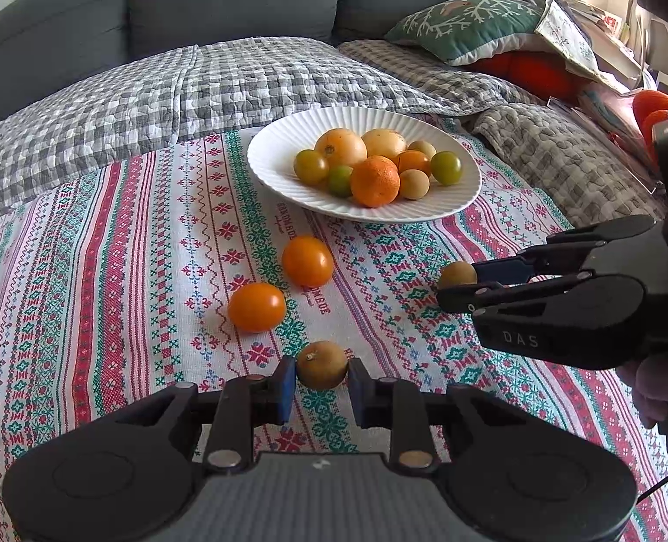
is the spot at 519,339 behind the spot at 435,225 depth-wise
Yes or no?
No.
Depth estimate for the spot at 543,364, please. Answer in meters. Leave out the unit.
0.189
Which one is closer up, the spot at 420,164 or the spot at 438,302?
spot at 438,302
What's nearer the camera in this picture, the spot at 131,372 or the spot at 408,103?
spot at 131,372
Give an estimate of the distance between the spot at 519,339 and the spot at 408,103. Answer in meters. Leave out the unit.
0.372
I want to know how far the spot at 543,364 is from the spot at 420,164. Answer in meters. Leave out the unit.
0.192
